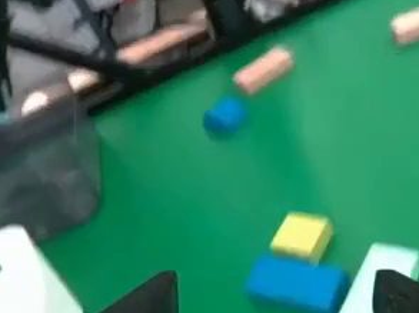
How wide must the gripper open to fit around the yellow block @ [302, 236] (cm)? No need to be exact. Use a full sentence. To grasp the yellow block @ [302, 236], the gripper must open about 4 centimetres.
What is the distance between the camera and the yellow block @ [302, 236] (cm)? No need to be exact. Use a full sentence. In this image, the depth of the yellow block @ [302, 236] is roughly 31 centimetres.
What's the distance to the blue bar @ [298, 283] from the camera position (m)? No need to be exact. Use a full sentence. From the viewpoint of this photo, the blue bar @ [298, 283] is 0.28 metres away.
